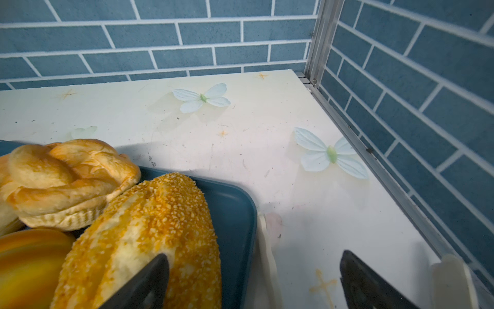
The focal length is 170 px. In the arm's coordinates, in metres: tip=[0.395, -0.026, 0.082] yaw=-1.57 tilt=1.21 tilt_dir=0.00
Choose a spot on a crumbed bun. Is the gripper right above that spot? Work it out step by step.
Crumbed bun: pixel (149, 222)
Where the gripper would land: (248, 283)
Gap right in the image ≈ -0.063 m
Gap up in the image ≈ 0.022 m
Image right, in the arm's axes = (cos(yaw), sin(yaw)) = (cos(-1.57), sin(-1.57)) = (0.001, -1.000)
Image up, in the arm's axes = (-sin(yaw), cos(yaw)) = (1.000, 0.001)
Move = gap right × image right + gap up × image up = -0.063 × (0.001, -1.000) + 0.022 × (1.000, 0.001) = (0.022, 0.063) m
Goal = tip + move = (0.395, -0.026) + (0.022, 0.063) = (0.417, 0.037) m
Distance to move = √(0.022² + 0.063²) = 0.067 m
Lined up (within 0.02 m)? 0.067 ≥ 0.02, so no
